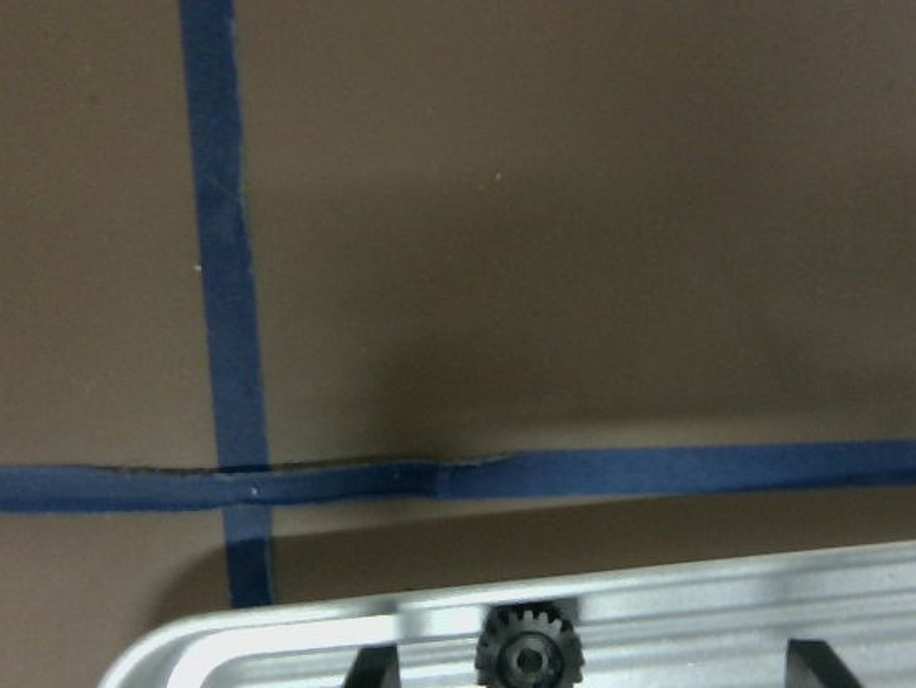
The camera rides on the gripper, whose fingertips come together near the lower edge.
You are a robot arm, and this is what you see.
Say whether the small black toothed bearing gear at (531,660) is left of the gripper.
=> yes
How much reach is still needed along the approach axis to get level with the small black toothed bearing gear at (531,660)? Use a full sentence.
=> The forward distance from the fingertips along the tool axis to the small black toothed bearing gear at (531,660) is 0.7 cm.
